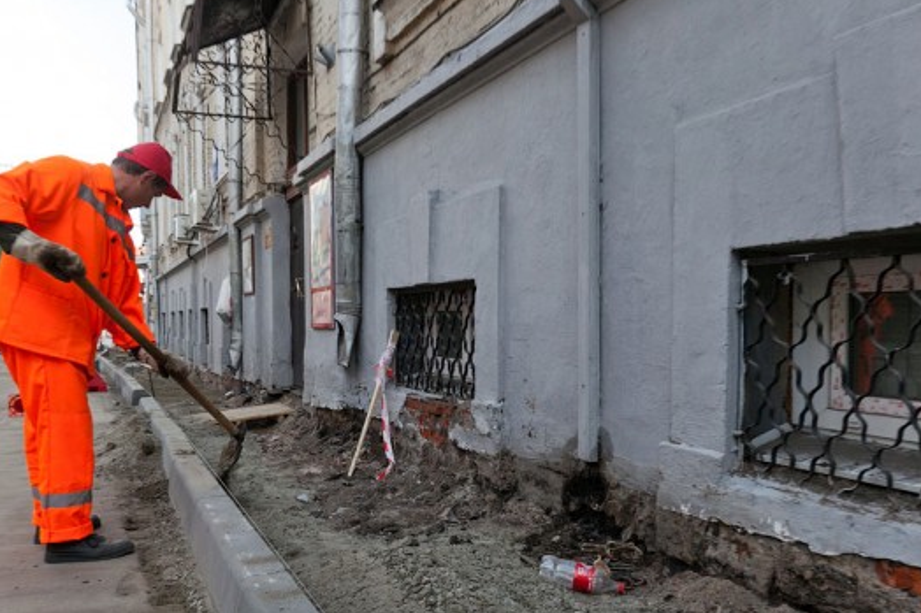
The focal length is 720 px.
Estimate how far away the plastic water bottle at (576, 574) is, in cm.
275.4
